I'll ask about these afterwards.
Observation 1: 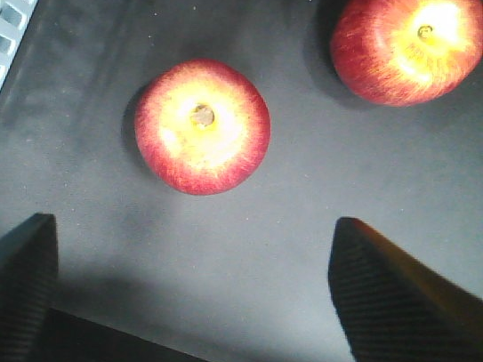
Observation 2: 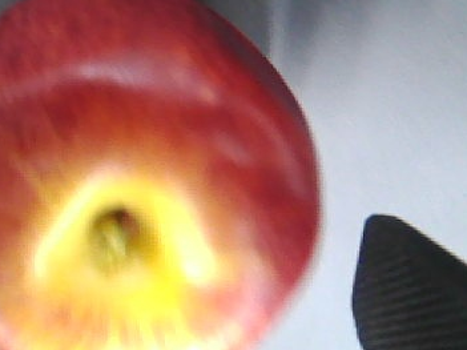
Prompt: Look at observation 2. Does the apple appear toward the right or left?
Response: left

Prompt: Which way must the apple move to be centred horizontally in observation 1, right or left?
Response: left

